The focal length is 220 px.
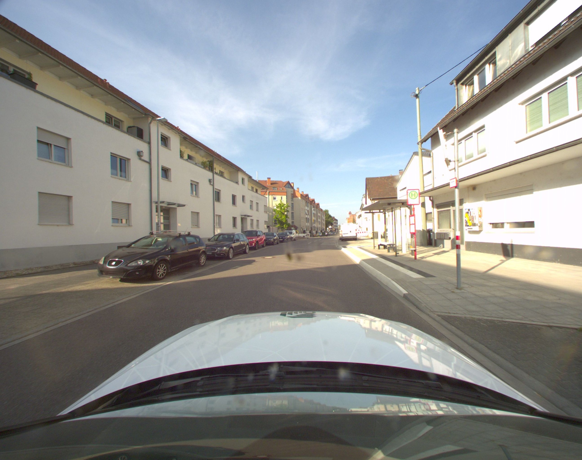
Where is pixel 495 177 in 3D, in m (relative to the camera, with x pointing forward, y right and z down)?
(8.41, 7.73, -1.96)

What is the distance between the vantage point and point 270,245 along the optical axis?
912 inches

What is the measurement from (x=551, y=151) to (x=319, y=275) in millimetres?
7124

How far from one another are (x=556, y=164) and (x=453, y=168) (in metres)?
4.63

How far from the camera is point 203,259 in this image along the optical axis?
9.77 meters

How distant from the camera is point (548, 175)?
687cm

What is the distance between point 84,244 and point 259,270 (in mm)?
9552

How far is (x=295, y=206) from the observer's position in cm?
6676

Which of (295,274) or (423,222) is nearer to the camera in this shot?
(295,274)

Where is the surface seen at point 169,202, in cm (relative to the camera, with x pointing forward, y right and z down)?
(1654, -951, -199)

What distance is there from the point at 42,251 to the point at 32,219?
4.44 feet

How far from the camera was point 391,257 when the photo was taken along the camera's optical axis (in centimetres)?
961

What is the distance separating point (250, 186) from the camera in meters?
35.5

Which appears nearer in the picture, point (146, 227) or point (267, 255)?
point (267, 255)

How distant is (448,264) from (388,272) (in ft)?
8.02

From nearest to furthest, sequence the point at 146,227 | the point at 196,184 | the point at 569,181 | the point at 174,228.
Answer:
the point at 569,181
the point at 146,227
the point at 174,228
the point at 196,184

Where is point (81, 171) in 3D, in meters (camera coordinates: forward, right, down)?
(10.85, -10.66, -2.83)

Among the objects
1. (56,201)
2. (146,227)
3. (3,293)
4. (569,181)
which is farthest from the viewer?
(146,227)

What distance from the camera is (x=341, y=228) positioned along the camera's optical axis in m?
28.3

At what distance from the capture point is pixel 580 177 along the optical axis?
239 inches

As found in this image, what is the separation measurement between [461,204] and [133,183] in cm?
1863

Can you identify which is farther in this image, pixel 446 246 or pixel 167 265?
pixel 446 246

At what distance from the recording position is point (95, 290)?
18.8ft
